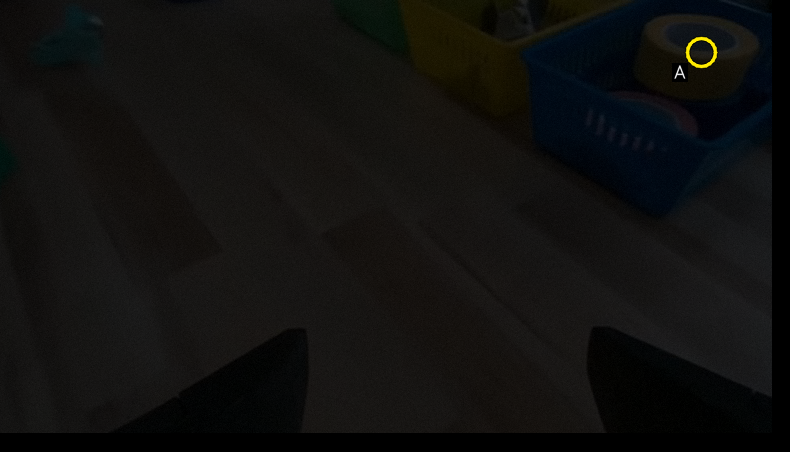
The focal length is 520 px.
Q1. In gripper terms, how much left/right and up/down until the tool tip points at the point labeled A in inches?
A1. Correction is 5.9 inches right and 2.5 inches up.

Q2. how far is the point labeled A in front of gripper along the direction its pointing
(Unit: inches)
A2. 8.2 inches or so.

